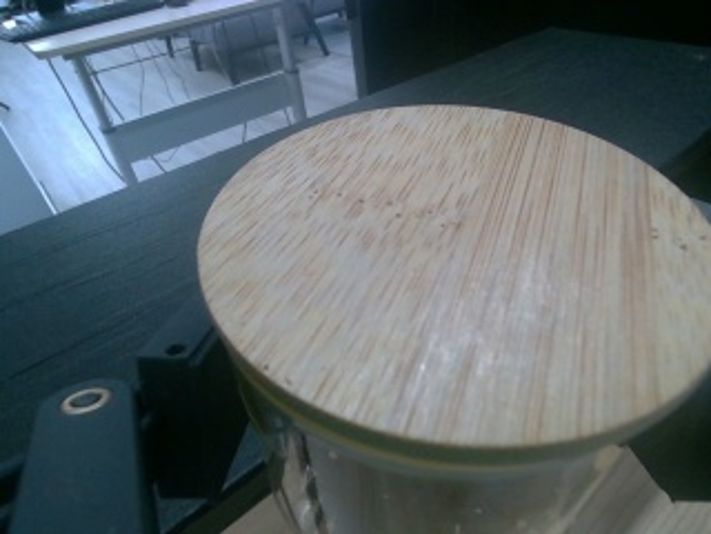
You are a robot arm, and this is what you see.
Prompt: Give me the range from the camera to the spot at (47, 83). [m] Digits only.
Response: 3.613

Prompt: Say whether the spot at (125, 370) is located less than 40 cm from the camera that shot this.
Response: Yes.

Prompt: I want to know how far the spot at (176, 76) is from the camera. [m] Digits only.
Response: 3.116

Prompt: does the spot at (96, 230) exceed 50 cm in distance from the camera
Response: No.

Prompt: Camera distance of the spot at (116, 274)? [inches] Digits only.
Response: 8.3

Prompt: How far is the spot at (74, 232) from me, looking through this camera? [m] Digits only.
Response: 0.243

